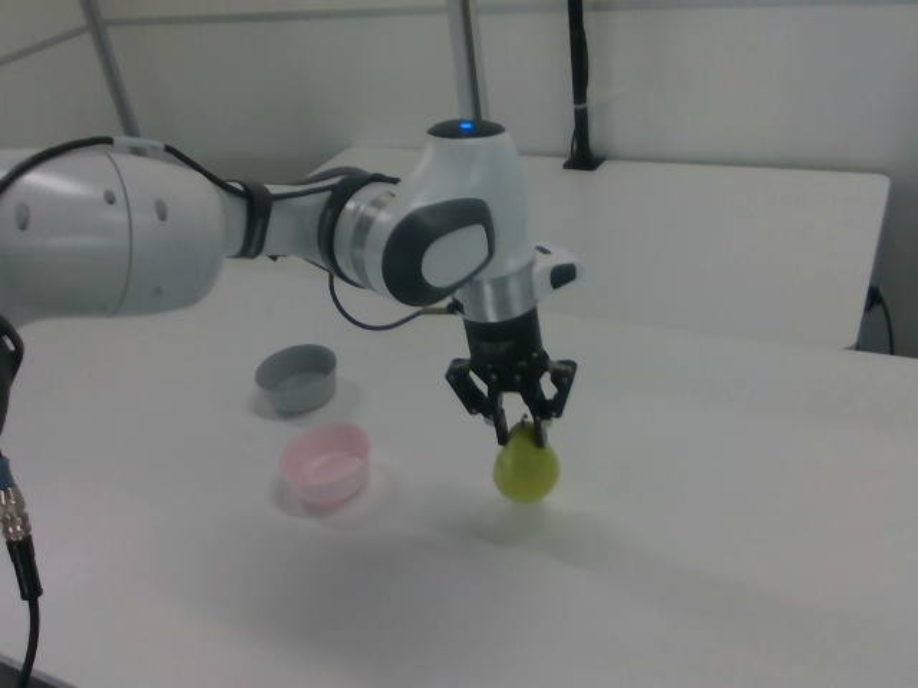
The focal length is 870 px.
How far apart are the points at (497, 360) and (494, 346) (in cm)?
1.7
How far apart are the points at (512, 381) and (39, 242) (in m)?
0.494
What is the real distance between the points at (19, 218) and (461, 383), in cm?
49.3
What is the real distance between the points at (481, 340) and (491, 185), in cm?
16.4
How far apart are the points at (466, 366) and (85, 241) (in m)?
0.453
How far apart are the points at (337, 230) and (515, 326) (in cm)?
19.5
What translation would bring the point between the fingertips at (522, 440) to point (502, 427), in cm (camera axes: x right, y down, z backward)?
-2.2, -1.5, 0.6
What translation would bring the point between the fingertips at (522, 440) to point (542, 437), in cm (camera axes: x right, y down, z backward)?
2.0, -0.5, 1.9
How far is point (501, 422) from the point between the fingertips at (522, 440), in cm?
3.4
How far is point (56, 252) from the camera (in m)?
0.521
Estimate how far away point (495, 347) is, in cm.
84.1
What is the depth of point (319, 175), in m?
0.798
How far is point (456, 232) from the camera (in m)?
0.716
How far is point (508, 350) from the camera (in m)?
0.842
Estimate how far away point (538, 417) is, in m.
0.908
